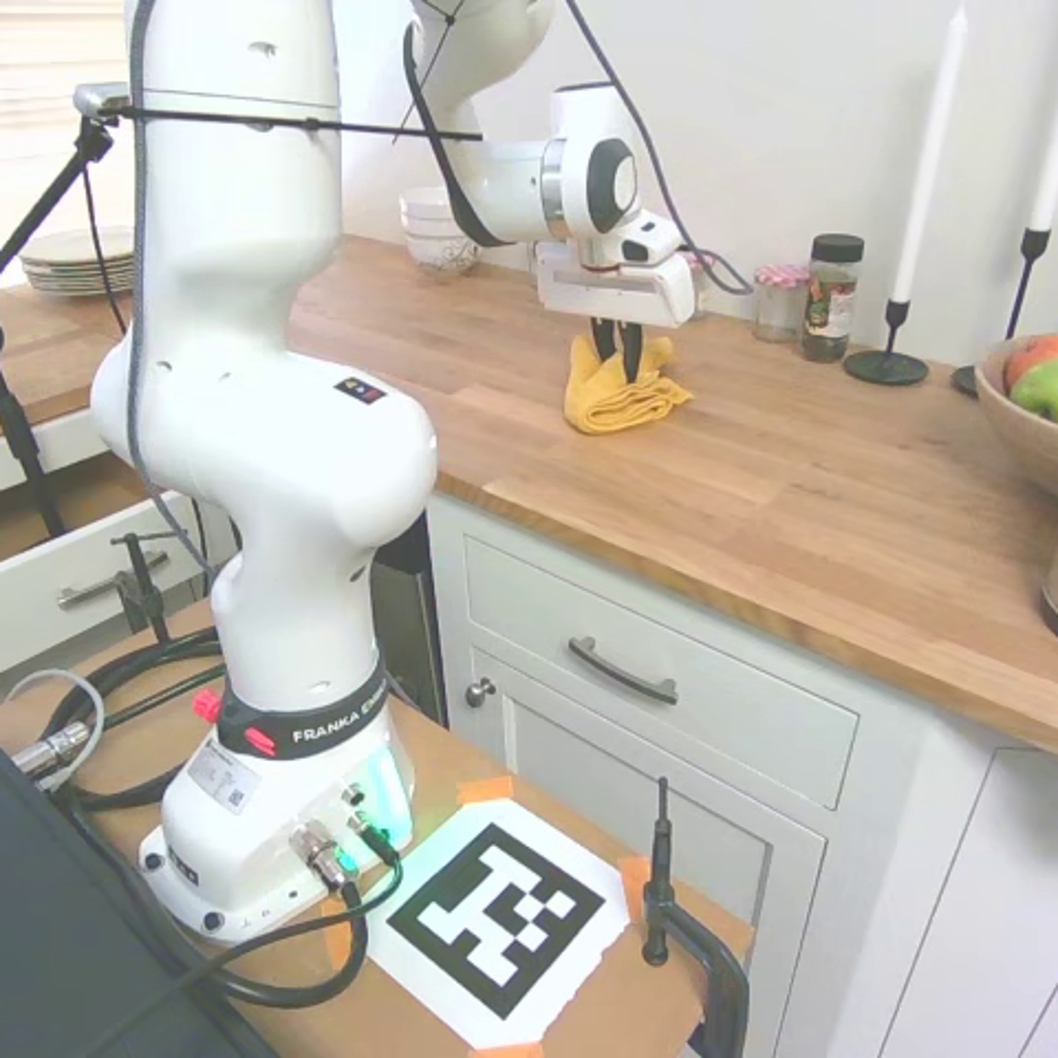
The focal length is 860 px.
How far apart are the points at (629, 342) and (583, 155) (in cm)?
26.1
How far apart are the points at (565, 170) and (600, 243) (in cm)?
13.0
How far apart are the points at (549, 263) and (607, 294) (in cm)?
8.2
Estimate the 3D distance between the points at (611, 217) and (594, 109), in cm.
10.9
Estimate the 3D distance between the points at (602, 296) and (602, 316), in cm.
2.6
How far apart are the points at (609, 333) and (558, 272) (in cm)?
9.4
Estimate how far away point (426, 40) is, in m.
0.654
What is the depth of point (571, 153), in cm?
80.9
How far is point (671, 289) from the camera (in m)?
0.929
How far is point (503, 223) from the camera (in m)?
0.854
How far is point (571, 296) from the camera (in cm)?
102.5
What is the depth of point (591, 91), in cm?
84.1
